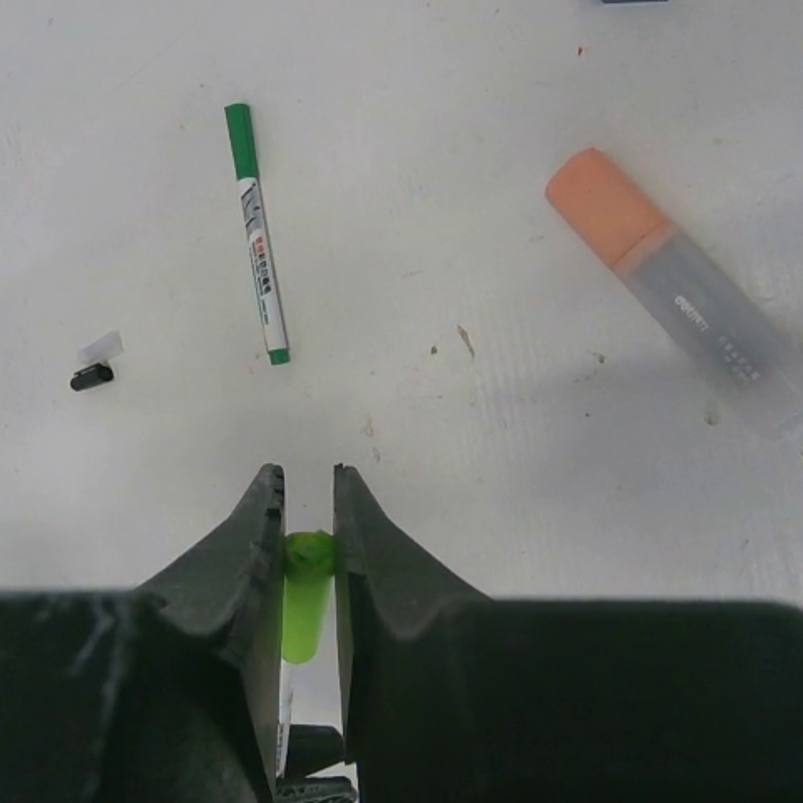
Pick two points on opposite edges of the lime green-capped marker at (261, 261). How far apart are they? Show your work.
Real size ~ 13.8 cm
Opposite edges: (236, 104), (278, 363)
Size in the image = sqrt((278 - 236)**2 + (363 - 104)**2) = 262 px
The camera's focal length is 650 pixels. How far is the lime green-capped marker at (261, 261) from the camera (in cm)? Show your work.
Depth = focal length * real size / size in the image = 650 * 13.8 / 262 = 34.2 cm
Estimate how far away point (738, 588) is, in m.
0.227
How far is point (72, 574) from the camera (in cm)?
51.9
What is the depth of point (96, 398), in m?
0.469
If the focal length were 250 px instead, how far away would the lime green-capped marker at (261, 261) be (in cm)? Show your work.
Depth = focal length * real size / size in the image = 250 * 13.8 / 262 = 13.2 cm
